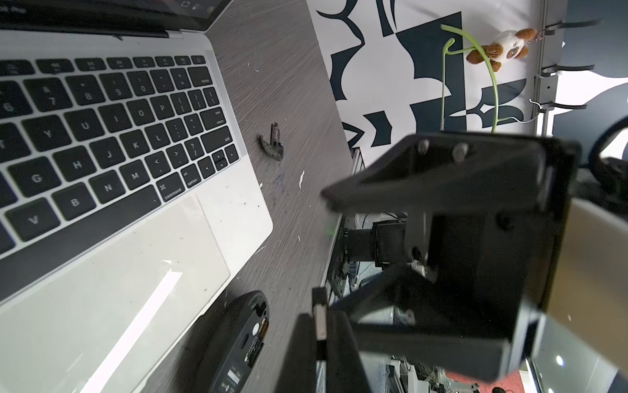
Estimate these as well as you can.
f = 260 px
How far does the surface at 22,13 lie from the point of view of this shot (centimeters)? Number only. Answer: 13
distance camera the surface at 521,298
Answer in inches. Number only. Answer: 4
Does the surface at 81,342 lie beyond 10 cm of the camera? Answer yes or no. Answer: Yes
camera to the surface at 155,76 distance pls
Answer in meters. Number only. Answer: 0.21
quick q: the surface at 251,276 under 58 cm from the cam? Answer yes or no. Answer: Yes
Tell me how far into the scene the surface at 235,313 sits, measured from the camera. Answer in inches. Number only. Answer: 10
